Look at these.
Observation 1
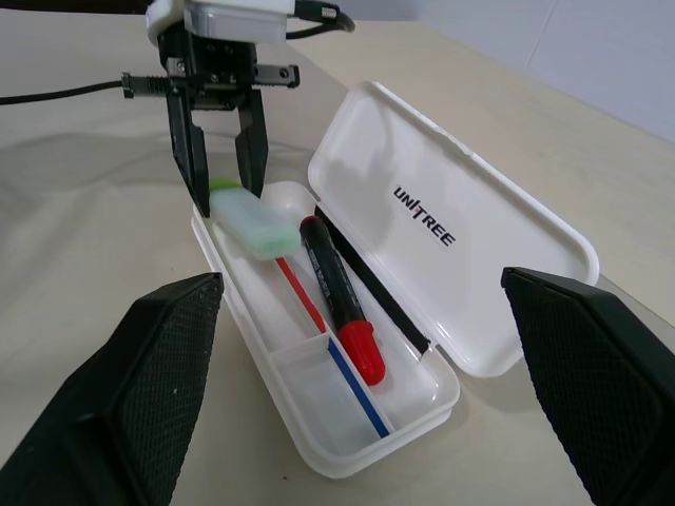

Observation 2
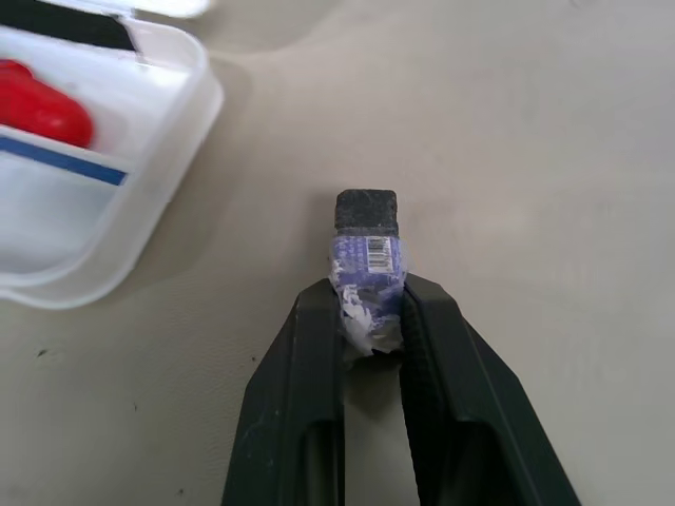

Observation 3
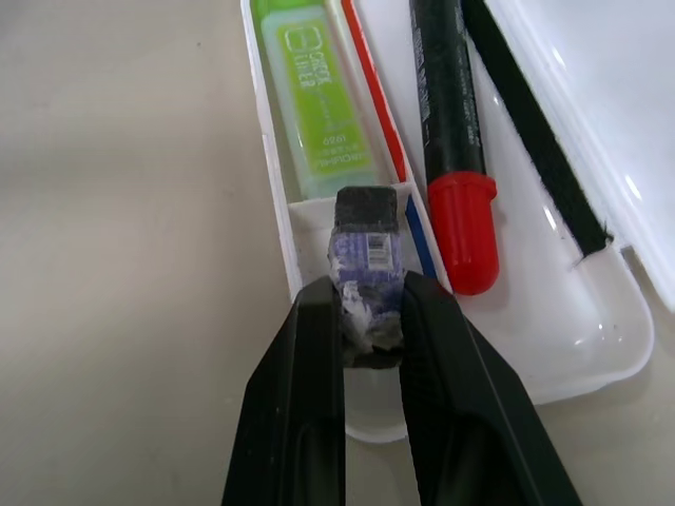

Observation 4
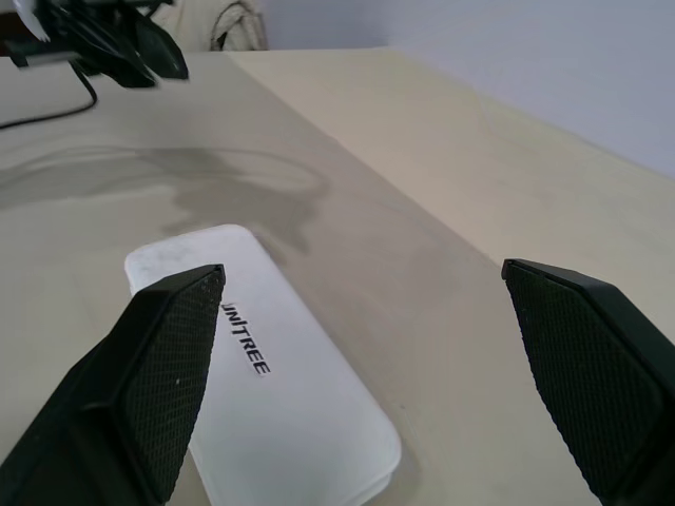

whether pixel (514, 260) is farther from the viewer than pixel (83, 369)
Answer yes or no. Yes
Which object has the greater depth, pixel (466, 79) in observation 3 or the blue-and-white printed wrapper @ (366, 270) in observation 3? Pixel (466, 79) in observation 3
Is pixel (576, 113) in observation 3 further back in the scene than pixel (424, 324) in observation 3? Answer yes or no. Yes
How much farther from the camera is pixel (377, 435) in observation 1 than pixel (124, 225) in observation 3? 7.1 cm
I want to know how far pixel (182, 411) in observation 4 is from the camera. Approx. 7.5 cm
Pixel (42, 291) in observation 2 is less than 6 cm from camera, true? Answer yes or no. No
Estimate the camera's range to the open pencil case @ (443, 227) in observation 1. Approx. 25.5 cm
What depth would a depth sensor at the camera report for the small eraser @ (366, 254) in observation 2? Approx. 9.0 cm
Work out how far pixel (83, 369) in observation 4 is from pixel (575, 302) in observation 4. Approx. 8.1 cm
